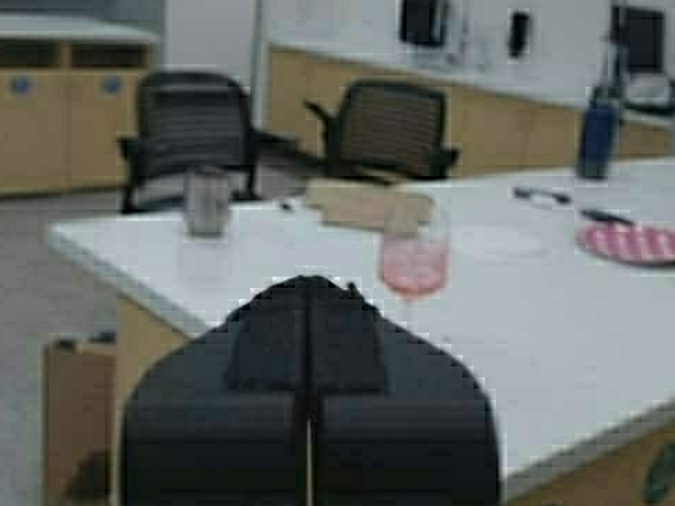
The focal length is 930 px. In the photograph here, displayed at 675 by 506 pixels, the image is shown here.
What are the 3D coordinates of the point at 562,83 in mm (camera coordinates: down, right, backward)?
(-861, 1139, -4722)

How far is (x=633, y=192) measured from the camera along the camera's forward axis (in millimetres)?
2209

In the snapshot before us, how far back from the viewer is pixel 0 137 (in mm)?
4088

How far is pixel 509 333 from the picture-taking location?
1238mm

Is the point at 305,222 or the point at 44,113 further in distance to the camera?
the point at 44,113

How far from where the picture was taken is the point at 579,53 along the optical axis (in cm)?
464.5

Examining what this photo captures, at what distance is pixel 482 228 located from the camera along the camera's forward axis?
5.697ft

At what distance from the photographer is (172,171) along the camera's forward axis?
270.4 centimetres

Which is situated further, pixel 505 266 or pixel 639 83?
pixel 639 83

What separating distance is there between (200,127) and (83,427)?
3.380ft

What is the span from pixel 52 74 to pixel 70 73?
95 mm

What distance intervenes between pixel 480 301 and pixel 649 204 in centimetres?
90.5

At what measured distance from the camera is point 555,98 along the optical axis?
4.350 metres

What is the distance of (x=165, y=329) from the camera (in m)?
1.267

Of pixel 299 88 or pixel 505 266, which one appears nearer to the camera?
pixel 505 266

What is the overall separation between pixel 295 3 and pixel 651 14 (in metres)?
2.345

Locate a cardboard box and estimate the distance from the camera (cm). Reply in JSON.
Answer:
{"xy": [77, 396], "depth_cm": 202.1}

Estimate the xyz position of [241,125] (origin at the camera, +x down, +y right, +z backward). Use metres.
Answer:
(-0.387, -0.292, -2.798)
